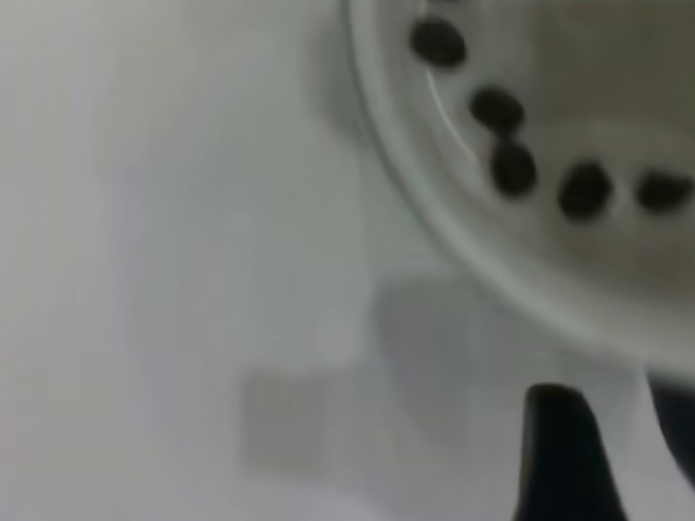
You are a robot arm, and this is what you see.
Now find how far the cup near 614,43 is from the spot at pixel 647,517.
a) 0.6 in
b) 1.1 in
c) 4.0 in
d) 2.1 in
c
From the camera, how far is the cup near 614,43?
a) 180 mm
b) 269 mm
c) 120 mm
a
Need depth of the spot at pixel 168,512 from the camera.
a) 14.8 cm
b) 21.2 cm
b
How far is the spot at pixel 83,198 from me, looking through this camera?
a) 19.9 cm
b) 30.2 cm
a
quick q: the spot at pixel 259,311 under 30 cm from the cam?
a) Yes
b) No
a
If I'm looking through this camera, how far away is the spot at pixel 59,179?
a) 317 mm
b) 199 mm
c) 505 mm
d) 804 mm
b
